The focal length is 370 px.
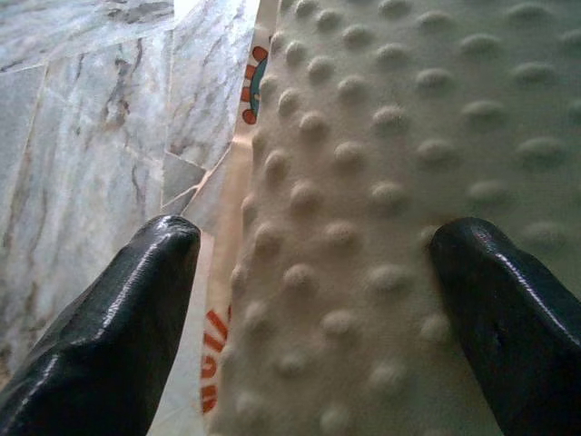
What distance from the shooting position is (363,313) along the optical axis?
3.75 inches

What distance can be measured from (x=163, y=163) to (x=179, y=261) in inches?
25.81

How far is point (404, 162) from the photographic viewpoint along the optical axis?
0.344 feet

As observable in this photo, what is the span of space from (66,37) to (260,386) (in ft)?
3.60

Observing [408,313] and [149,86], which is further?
[149,86]

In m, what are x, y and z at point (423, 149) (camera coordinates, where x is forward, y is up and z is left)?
(0.105, 0.019, -0.036)

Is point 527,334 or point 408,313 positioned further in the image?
point 408,313

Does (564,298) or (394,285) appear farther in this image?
(394,285)

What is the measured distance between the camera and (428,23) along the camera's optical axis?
0.12 meters

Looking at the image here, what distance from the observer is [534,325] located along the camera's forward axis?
0.203 feet

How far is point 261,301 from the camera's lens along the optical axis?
10.3 centimetres

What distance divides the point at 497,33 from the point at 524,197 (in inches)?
2.05

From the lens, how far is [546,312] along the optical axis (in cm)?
6.1

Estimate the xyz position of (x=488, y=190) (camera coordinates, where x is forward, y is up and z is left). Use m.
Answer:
(0.099, 0.007, -0.052)

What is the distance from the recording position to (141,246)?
0.258ft

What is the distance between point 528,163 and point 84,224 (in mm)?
729

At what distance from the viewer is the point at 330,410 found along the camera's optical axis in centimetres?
8.9

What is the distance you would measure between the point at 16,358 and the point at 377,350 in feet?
2.34

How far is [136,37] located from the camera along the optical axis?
0.85 m

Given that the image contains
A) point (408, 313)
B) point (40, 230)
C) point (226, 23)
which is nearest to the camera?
point (408, 313)

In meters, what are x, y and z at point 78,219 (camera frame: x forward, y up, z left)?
(0.682, -0.002, 0.401)

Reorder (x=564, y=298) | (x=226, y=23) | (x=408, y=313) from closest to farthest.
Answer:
1. (x=564, y=298)
2. (x=408, y=313)
3. (x=226, y=23)

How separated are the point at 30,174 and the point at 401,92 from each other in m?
0.86
